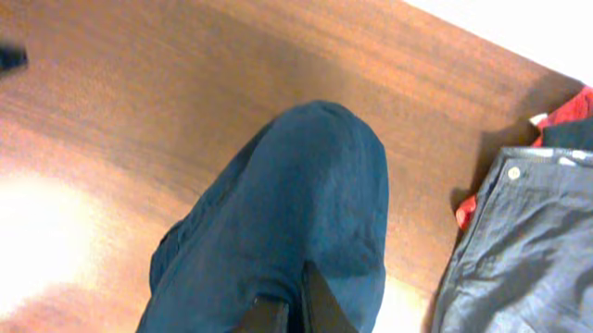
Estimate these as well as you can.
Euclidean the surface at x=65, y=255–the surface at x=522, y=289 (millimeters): 616
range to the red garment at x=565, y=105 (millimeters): 464
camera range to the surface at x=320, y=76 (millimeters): 462
